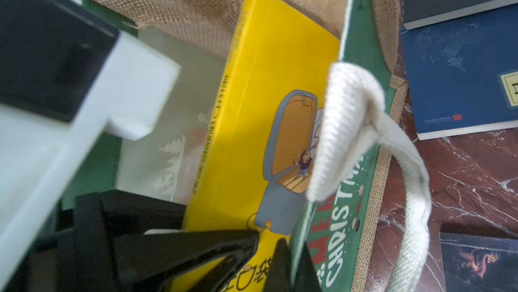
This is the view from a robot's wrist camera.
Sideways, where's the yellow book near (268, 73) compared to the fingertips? 1.1 centimeters left to line up with the yellow book near (268, 73).
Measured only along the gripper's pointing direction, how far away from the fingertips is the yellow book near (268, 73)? 4.8 centimeters ahead.
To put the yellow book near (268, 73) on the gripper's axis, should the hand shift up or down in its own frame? For pointing at the yellow book near (268, 73), the required vertical shift in the end effector's frame is up.
